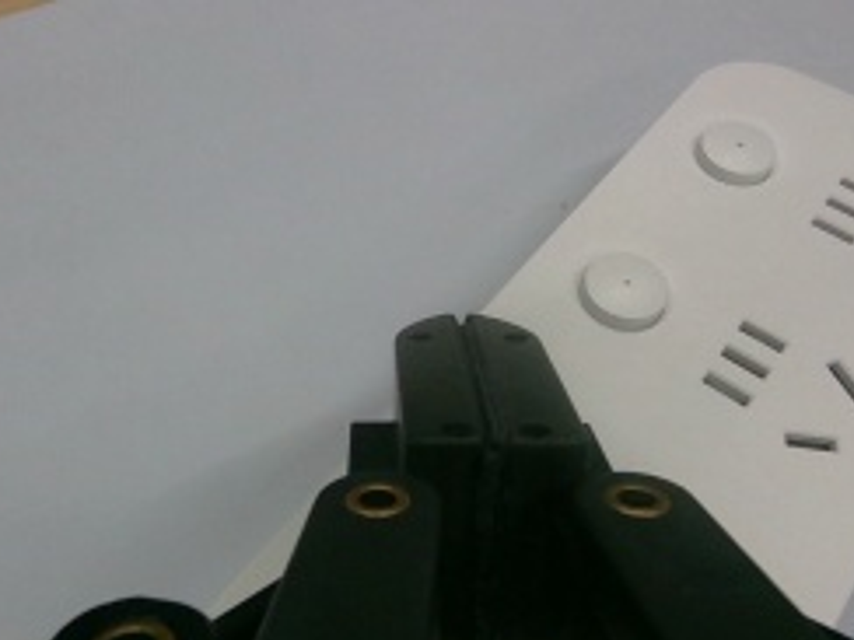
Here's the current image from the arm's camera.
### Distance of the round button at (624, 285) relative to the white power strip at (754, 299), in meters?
Approximately 0.022 meters.

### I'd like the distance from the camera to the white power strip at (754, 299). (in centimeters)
The camera is 12.5 centimeters from the white power strip at (754, 299).

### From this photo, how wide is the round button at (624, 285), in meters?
0.014 meters wide.

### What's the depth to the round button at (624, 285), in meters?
Somewhere near 0.124 meters.

